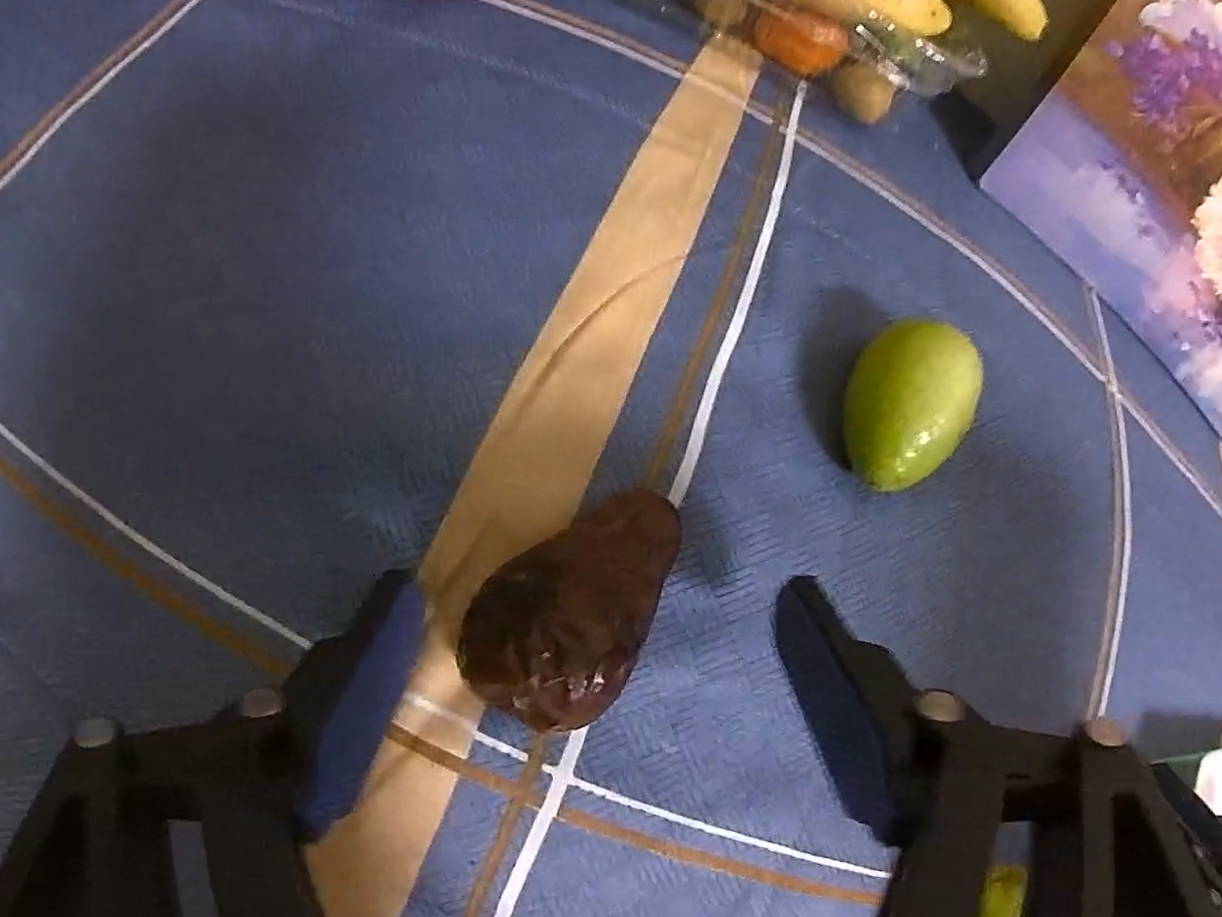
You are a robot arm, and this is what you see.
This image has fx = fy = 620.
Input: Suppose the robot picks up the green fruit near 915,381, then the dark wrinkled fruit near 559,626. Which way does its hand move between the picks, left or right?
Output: left
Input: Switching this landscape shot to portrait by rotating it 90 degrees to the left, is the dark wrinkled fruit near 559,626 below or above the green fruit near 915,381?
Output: below
